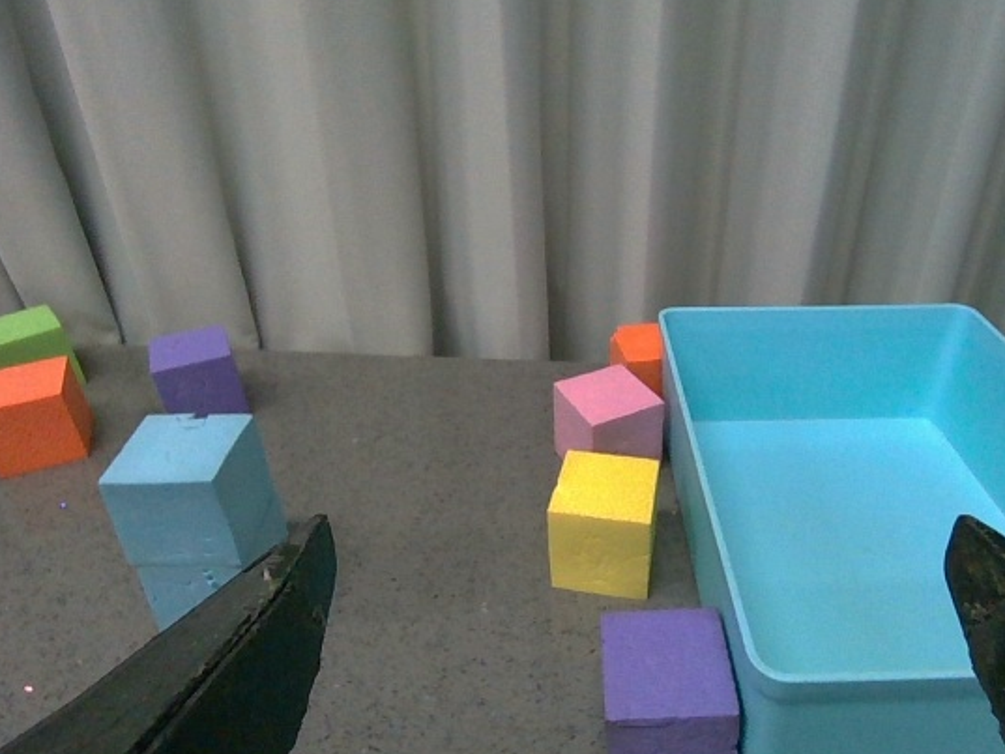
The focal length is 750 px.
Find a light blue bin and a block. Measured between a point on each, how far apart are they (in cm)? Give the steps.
Light blue bin: at (835, 433), depth ≈ 59.8 cm
Block: at (29, 410), depth ≈ 53.9 cm
Difference across the image ≈ 60.9 cm
Depth difference = 59.8 − 53.9 = 5.9 cm
Total distance = √(difference across the image² + depth difference²) = √(60.9² + 5.9²) = 61.2 cm
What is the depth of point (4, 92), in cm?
59.9
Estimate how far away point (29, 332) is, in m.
0.63
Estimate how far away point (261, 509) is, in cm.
42.2
